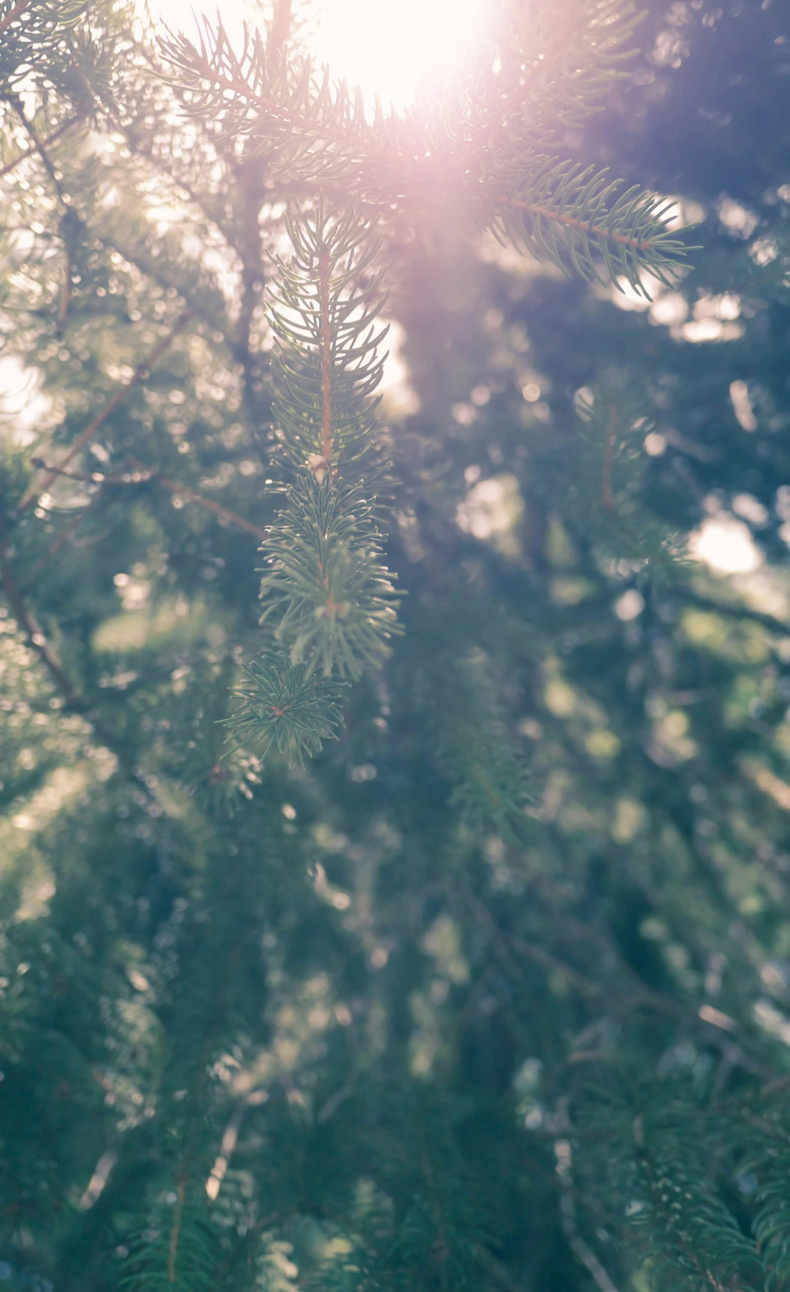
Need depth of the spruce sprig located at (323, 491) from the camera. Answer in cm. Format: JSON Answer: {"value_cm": 23}
